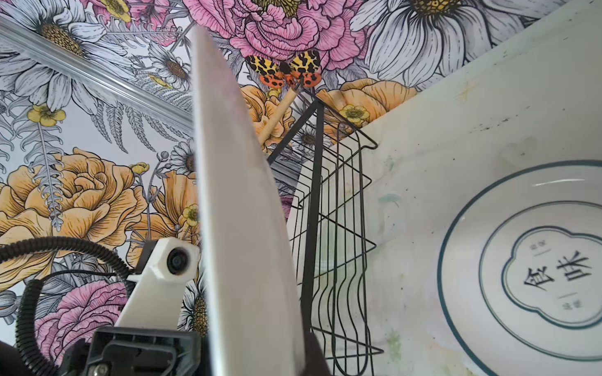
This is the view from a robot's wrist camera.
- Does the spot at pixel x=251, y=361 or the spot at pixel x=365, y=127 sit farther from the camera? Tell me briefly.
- I'd go with the spot at pixel x=365, y=127.
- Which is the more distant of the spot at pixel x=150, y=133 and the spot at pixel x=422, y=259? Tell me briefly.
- That would be the spot at pixel x=150, y=133.
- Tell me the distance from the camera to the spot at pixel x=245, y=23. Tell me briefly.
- The depth is 48.2 cm.
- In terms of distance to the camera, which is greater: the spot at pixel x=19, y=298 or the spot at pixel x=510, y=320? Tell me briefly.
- The spot at pixel x=19, y=298, it's more distant.
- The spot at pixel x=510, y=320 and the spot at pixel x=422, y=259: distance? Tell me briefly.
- ~12.7 cm
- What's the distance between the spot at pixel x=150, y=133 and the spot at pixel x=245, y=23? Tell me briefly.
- Close to 44.0 cm.
